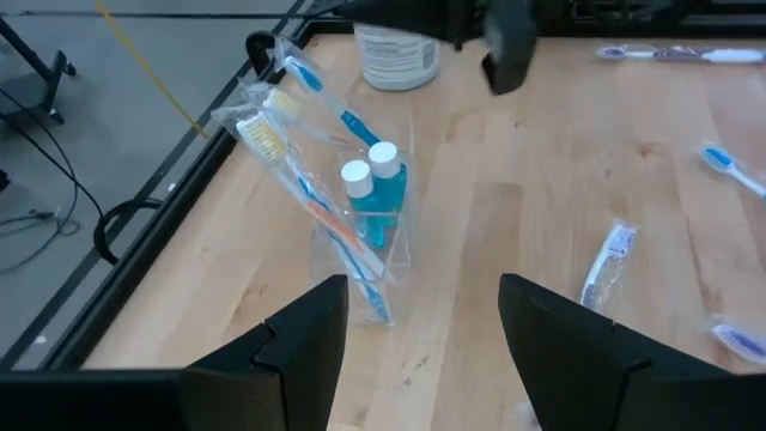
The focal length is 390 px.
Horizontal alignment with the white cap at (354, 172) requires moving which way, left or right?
left

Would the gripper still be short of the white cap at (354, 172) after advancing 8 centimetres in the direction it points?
yes

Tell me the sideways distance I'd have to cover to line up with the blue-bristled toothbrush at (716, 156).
right by 30.2 centimetres

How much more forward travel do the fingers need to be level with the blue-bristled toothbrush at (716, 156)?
around 26.7 centimetres

